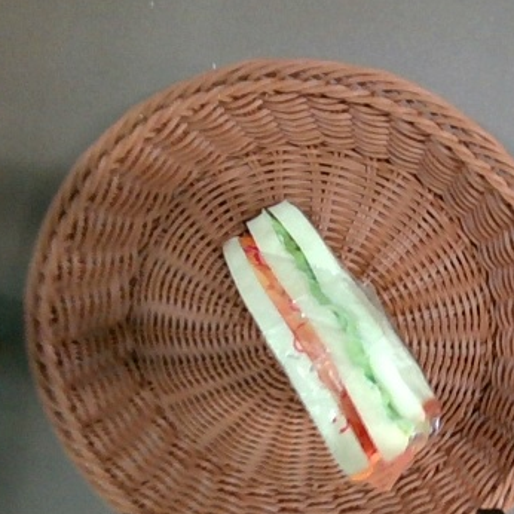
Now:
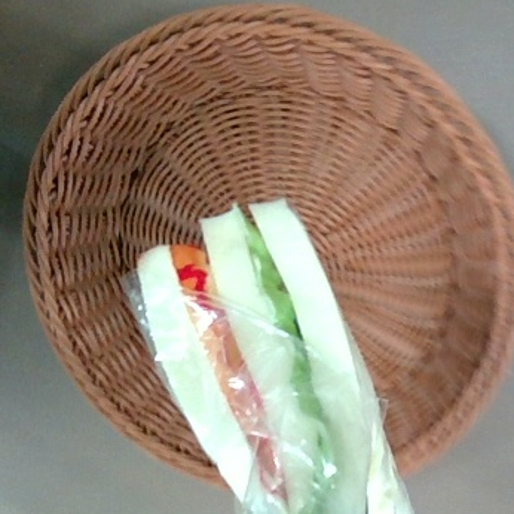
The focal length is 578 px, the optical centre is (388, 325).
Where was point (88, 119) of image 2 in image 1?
[72, 237]
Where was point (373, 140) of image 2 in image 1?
[367, 176]
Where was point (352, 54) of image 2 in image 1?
[323, 90]
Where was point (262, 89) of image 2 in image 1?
[240, 158]
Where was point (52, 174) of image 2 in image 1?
[49, 304]
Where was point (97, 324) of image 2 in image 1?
[132, 449]
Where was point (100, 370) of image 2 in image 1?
[148, 498]
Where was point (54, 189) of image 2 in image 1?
[54, 319]
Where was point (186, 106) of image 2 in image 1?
[167, 197]
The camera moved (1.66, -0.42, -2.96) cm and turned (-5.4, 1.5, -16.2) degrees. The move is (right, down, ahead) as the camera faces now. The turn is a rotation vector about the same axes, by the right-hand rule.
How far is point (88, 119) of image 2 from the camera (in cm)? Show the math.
In image 1: (72, 237)
Lens distortion: small
With the camera's turn undone = (72, 237) rotated by (5.4, -1.5, 16.2) degrees = (90, 88)
Shift in y = 88 - 119 = -31 px
Pixels from centre = 88 - 325 = -237 px
Depth = (focal length * move down - pixels from centre * move ahead) / shift = (578 * (-0.42) - (-237) * (-2.96)) / (-31) = (-242.76 - 701.52) / (-31) = -944.28 / (-31) = 30.5 cm
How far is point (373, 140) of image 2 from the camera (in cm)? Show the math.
In image 1: (367, 176)
Lens distortion: small
With the camera's turn undone = (367, 176) rotated by (5.4, -1.5, 16.2) degrees = (403, 115)
Shift in x = 403 - 373 = 30 px
Pixels from centre = 403 - 388 = 15 px
Depth = (focal length * move right - pixels from centre * move ahead) / shift = (578 * 1.66 - 15 * (-2.96)) / 30 = (959.48 - (-44.4)) / 30 = 1003.88 / 30 = 33.5 cm
